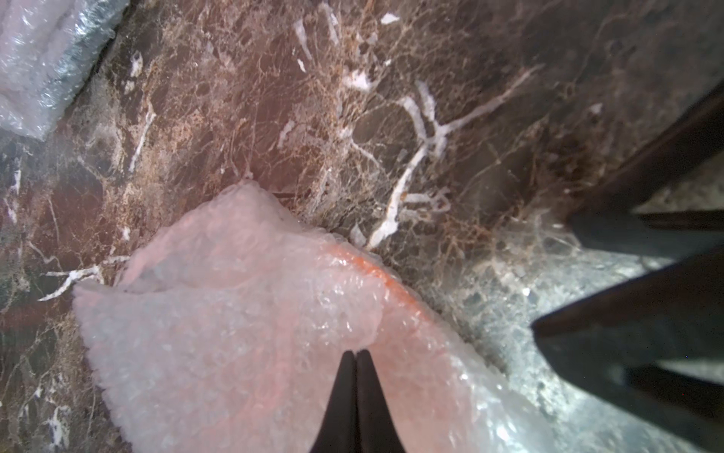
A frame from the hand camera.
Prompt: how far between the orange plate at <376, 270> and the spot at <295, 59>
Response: My estimate is 11.7 centimeters.

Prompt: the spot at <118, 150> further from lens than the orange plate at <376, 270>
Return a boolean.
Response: True

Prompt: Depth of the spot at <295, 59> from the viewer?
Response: 14.3 centimeters or so.

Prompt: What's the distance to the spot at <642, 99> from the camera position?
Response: Estimated at 9.6 centimeters.

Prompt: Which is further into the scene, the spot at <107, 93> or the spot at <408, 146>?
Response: The spot at <107, 93>, I'd say.

